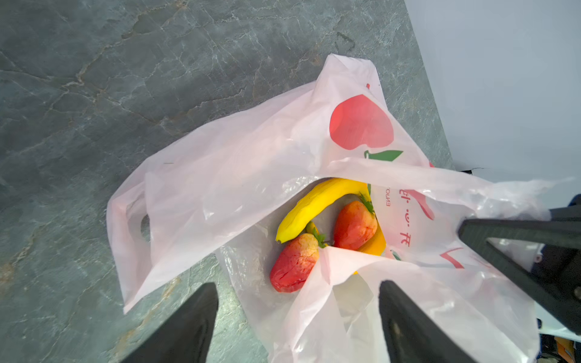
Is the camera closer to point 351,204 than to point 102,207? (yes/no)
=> No.
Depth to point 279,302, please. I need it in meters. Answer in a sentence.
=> The distance between the lens and point 279,302 is 0.259 m.
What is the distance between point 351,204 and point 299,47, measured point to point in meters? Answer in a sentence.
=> Going straight from point 351,204 to point 299,47 covers 0.227 m.
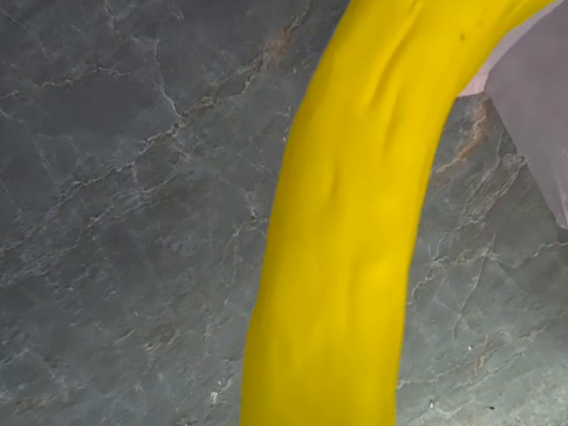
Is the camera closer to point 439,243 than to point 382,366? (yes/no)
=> No.
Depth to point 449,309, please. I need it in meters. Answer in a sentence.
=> The distance between the lens and point 449,309 is 0.240 m.
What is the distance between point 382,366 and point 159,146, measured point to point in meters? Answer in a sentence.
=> Going straight from point 382,366 to point 159,146 covers 0.206 m.
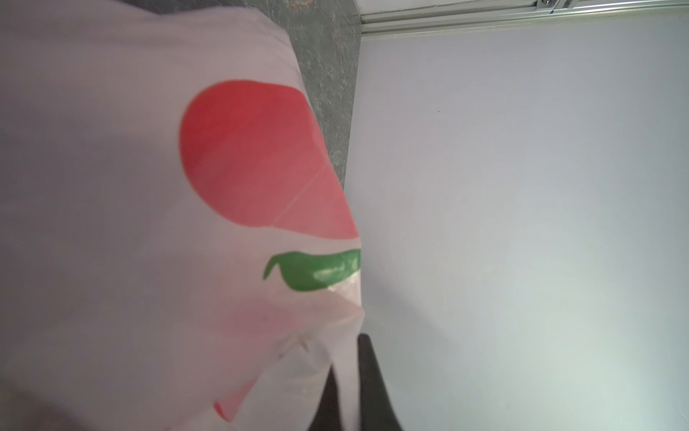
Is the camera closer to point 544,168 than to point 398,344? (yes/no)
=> Yes.
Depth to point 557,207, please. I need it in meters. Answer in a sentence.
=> The distance between the lens and point 557,207 is 0.481 m.
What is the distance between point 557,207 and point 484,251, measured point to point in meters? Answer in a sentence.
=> Going straight from point 557,207 to point 484,251 covers 0.156 m.
